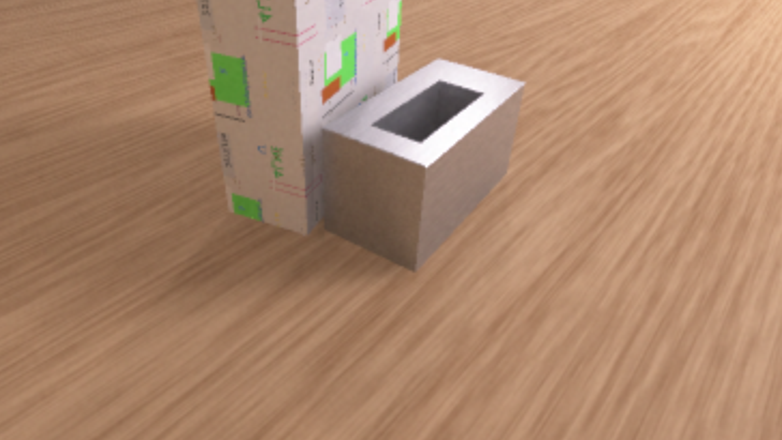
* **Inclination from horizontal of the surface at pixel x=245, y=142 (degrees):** 90
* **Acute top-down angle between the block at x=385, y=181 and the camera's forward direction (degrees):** 31
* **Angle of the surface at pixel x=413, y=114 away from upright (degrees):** 0
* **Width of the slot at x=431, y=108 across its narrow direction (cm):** 2.9
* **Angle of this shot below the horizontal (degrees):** 38
